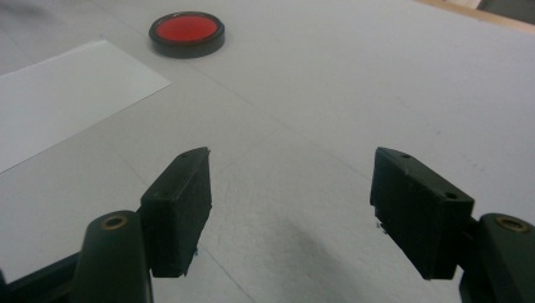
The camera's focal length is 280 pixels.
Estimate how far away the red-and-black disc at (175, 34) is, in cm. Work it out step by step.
True size ~ 6.6 cm
Edges: (149, 34), (223, 34)
Size in pixels = 223 - 149 = 74 px
Distance from the camera = focal length * true size / size in pixels = 280 * 6.6 / 74 = 25.0 cm
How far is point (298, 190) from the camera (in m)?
0.154
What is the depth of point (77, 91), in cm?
20.7
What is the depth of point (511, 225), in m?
0.061
